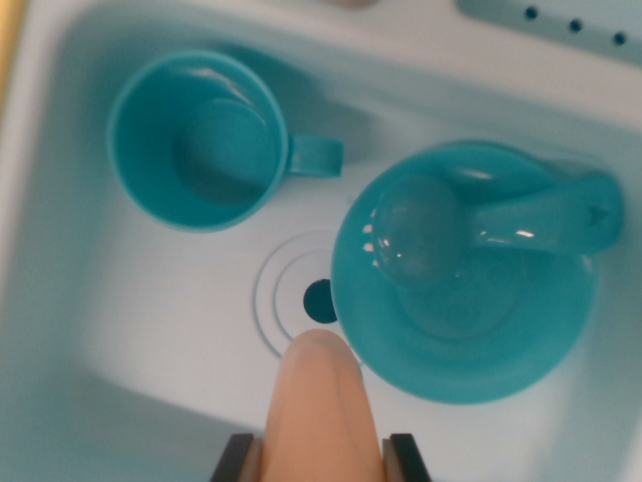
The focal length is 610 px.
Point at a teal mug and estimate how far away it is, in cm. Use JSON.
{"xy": [202, 146], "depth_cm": 24.0}
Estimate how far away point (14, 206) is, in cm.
18.8
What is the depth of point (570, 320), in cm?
22.9
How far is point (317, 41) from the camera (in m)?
0.181
